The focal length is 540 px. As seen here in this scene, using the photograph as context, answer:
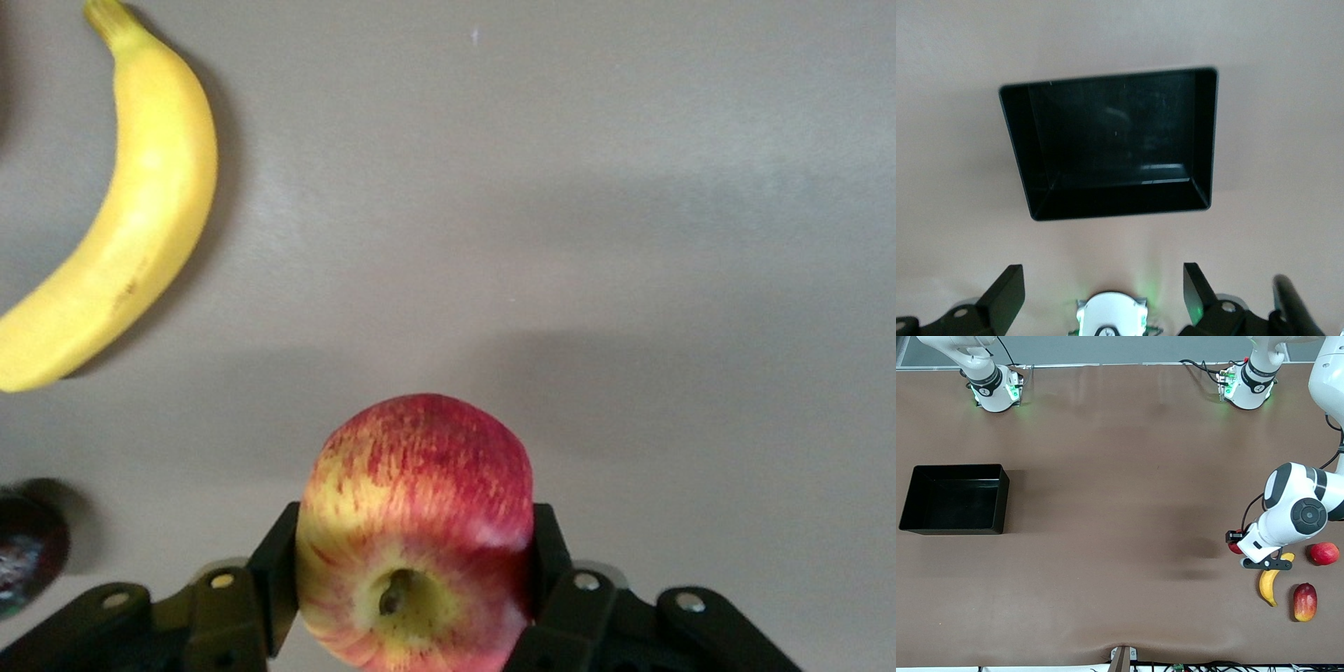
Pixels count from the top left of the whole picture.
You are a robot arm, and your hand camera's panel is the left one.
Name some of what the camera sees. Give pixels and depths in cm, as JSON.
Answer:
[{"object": "yellow banana", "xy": [128, 225], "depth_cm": 22.9}, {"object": "small dark maroon fruit", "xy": [21, 547], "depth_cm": 26.5}, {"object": "apple", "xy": [422, 490], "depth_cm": 12.7}]

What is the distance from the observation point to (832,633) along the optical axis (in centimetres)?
31.8

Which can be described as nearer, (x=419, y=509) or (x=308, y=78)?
(x=419, y=509)

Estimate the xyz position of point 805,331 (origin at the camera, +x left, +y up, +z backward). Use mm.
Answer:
(-182, 6, -277)

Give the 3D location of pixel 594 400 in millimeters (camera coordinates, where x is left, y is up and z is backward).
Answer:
(-75, -31, -286)

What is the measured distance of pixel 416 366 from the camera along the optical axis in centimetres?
28.2

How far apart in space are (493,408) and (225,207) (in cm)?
16.9

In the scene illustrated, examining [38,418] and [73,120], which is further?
[38,418]

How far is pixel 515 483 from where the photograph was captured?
0.138 m

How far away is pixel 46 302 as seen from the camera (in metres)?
0.238

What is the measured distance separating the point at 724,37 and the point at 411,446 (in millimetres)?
240

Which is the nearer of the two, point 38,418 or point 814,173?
point 814,173

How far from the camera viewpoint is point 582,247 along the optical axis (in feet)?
0.878

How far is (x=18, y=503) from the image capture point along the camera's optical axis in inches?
10.96

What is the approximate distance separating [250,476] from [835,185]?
1.096ft

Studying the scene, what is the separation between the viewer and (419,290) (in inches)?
10.74

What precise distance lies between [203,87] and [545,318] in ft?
0.629

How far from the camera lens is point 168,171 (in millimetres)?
228
